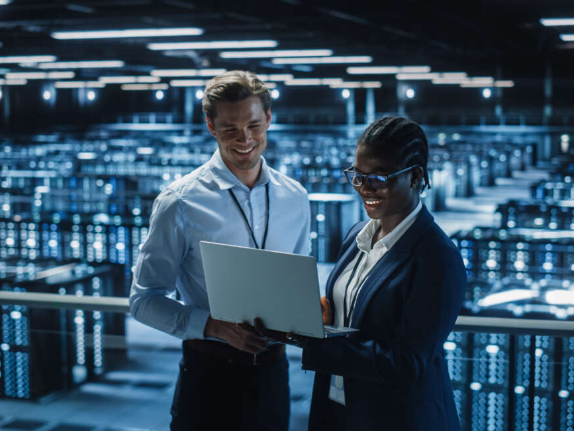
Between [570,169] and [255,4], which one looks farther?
[570,169]

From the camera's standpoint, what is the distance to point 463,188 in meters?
20.0

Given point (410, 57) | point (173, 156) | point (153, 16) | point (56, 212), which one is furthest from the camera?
point (410, 57)

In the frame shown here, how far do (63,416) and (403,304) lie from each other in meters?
2.03

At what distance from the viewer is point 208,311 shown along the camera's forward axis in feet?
6.13

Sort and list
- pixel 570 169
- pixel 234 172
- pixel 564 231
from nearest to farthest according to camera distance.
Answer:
pixel 234 172, pixel 564 231, pixel 570 169

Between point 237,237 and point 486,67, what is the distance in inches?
1357

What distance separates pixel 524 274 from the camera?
7.97m

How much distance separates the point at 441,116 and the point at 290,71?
27.5ft

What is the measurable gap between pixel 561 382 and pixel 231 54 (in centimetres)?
1617

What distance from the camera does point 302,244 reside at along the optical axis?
6.88ft

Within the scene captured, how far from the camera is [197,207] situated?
1.90m

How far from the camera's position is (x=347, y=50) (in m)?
23.0

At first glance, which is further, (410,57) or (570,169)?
(410,57)

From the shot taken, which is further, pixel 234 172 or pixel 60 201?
pixel 60 201

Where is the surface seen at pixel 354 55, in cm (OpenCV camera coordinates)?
(220, -521, 2319)

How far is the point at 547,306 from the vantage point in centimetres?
594

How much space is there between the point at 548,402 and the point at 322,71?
28.6m

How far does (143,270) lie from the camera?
1.89m

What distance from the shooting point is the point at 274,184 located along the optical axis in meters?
2.02

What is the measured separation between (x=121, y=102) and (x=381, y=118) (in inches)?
1605

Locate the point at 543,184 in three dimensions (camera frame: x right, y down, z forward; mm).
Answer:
(4667, -559, 12974)

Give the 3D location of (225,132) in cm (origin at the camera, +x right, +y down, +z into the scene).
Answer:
(-16, -22, 188)
